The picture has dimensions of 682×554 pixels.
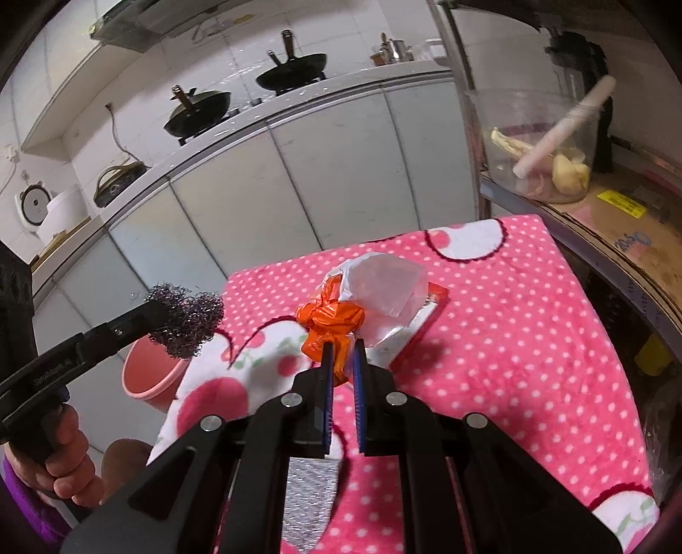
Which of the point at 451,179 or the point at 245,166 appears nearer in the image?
the point at 245,166

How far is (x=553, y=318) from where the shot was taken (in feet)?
0.653

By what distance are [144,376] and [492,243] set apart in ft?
2.129

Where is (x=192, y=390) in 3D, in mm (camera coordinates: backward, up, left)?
(-277, -141, 191)

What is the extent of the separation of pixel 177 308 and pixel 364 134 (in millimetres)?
815

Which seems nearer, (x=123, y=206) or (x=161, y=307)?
(x=161, y=307)

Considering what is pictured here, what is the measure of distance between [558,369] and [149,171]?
3.561 feet

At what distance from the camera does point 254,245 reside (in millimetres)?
927

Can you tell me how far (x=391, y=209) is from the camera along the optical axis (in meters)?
0.947

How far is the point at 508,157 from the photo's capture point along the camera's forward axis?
13.65 inches

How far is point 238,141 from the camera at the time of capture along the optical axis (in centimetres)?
70.6

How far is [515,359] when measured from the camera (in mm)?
190

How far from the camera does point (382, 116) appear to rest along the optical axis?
2.428 feet

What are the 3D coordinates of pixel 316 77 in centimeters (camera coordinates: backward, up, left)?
(-83.2, 82.8, 10.2)

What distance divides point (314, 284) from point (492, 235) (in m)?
0.257

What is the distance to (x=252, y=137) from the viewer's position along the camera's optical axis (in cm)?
70.9

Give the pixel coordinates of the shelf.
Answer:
[618,238]

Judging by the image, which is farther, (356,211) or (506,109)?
(356,211)
